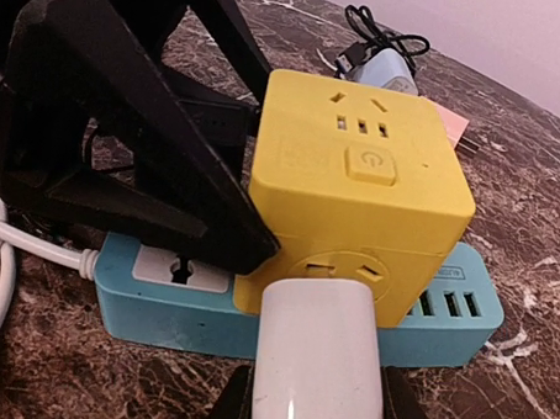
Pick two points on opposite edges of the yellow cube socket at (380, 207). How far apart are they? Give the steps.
True span: about 5.9 cm
Edges: (249, 188), (469, 221)
Span in the image = sqrt((469 - 249)^2 + (221 - 188)^2) = 222 px
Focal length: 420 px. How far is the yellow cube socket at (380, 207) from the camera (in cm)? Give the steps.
Depth = focal length * true span / span in the image = 420 * 5.9 / 222 = 11.2 cm
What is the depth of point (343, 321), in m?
0.09
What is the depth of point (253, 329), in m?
0.14
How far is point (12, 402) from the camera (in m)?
0.11
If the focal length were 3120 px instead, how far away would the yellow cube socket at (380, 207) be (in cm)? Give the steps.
Depth = focal length * true span / span in the image = 3120 * 5.9 / 222 = 82.9 cm
